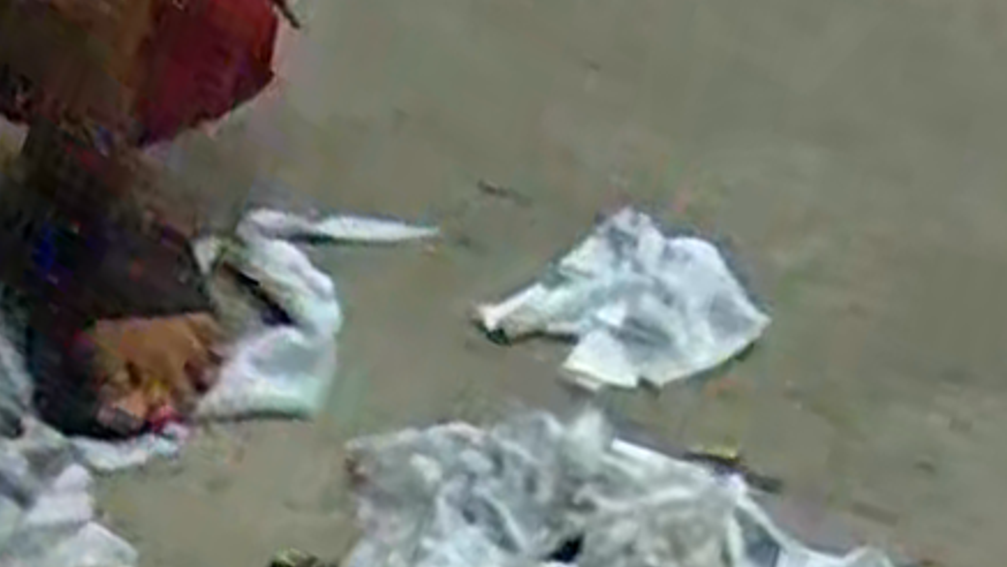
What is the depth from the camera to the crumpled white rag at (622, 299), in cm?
130.7
